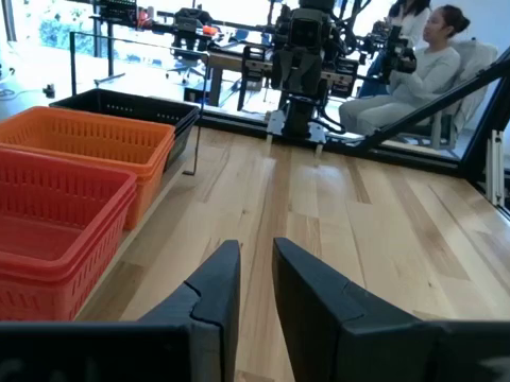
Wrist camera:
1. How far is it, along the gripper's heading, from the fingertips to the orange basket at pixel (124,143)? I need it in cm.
26.9 cm.
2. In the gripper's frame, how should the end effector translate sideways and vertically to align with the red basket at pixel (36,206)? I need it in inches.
6.6 in left, 2.1 in down.
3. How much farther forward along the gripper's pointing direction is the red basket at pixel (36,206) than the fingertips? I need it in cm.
17.0 cm.
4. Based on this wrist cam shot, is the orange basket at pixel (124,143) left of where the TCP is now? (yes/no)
Yes.
